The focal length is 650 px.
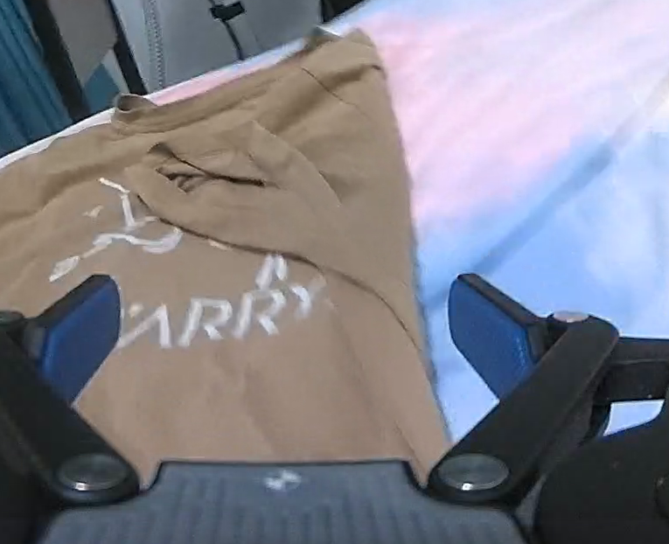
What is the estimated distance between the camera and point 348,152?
18.05 inches

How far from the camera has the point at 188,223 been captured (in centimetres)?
45.7

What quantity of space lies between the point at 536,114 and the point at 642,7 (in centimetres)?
16.6

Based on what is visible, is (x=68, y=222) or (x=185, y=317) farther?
(x=68, y=222)

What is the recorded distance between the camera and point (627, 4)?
47.7 cm

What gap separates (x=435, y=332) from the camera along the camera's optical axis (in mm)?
323

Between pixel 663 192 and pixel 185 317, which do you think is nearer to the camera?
pixel 663 192

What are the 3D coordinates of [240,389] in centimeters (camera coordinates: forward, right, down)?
(32.3, -4.6, 6.0)

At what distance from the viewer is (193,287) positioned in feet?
1.342

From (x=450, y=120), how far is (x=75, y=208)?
1.072 feet

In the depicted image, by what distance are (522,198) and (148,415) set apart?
24.3cm

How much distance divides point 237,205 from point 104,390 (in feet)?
0.549

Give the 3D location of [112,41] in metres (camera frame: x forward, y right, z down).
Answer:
(1.288, -0.484, -0.490)

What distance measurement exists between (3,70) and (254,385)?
1.874m

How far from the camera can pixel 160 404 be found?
33.4cm

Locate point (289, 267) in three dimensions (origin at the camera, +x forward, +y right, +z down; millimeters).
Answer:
(391, -27, -3)

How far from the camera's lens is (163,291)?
41.5cm

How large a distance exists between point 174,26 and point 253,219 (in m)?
1.399

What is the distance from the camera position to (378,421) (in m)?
0.284

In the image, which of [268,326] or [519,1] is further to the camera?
[519,1]

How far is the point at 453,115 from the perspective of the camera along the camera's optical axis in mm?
460

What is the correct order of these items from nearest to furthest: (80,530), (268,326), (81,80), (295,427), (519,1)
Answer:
(80,530)
(295,427)
(268,326)
(519,1)
(81,80)

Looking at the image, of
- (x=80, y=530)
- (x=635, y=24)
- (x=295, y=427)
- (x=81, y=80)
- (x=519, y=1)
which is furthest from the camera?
(x=81, y=80)
